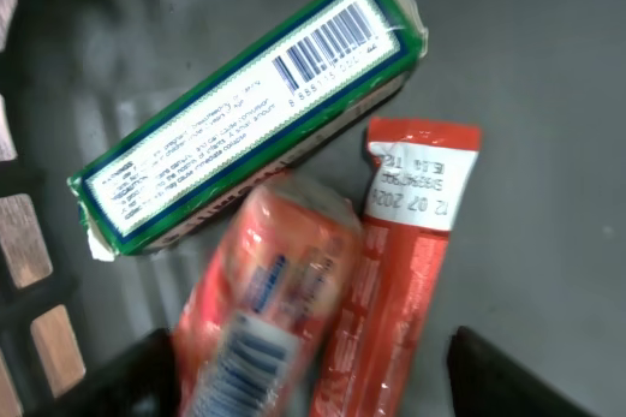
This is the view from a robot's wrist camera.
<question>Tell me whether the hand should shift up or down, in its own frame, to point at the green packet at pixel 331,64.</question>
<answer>Up</answer>
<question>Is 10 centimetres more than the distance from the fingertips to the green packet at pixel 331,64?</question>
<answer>Yep</answer>
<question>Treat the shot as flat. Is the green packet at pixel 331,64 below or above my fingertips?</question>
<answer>Above</answer>
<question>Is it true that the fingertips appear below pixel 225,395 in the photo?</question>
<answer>Nope</answer>
